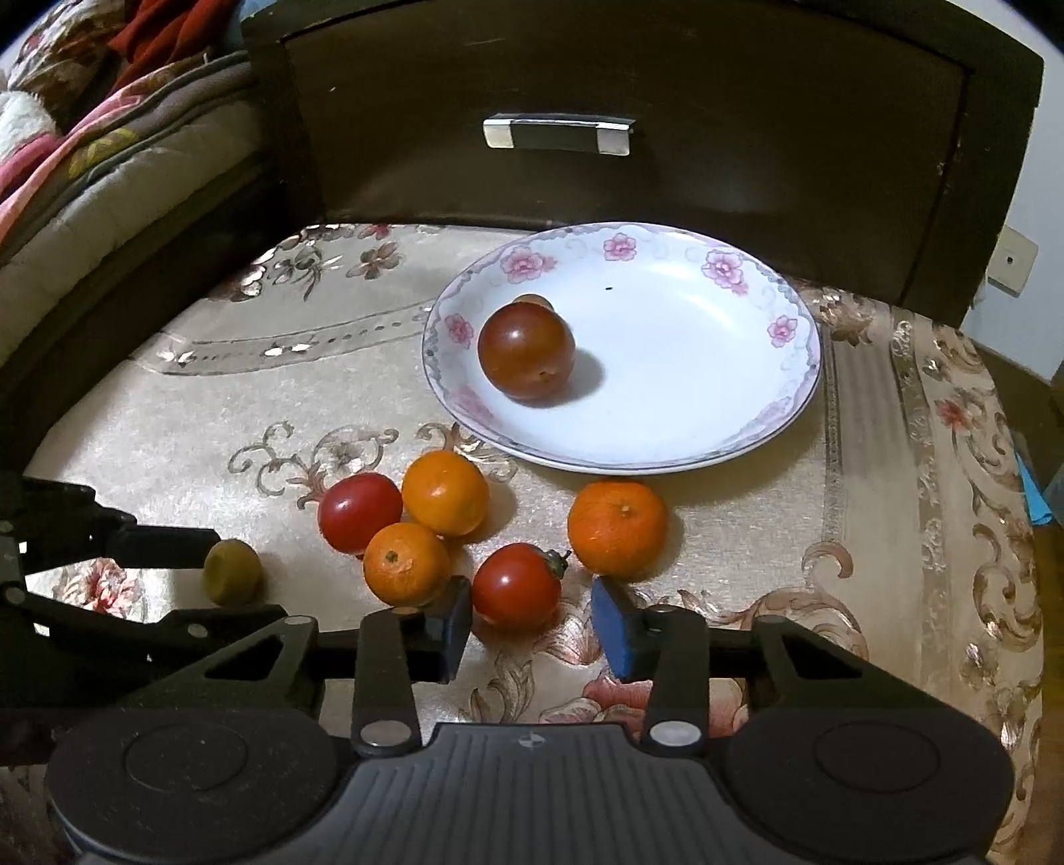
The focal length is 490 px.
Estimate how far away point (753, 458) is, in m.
0.195
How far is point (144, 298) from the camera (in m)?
0.282
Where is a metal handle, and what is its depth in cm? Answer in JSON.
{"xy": [557, 132], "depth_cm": 23.4}
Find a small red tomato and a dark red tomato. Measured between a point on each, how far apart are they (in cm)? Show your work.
Small red tomato: at (517, 586), depth ~ 15.0 cm
Dark red tomato: at (527, 351), depth ~ 19.5 cm
Offset across the image ~ 8.4 cm
Depth offset = 19.5 - 15.0 = 4.5 cm
Straight-line distance = sqrt(offset across the image**2 + depth offset**2) = sqrt(8.4**2 + 4.5**2) = 9.5 cm
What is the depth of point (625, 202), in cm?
27.0
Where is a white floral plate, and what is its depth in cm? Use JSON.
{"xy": [665, 426], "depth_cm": 20.3}
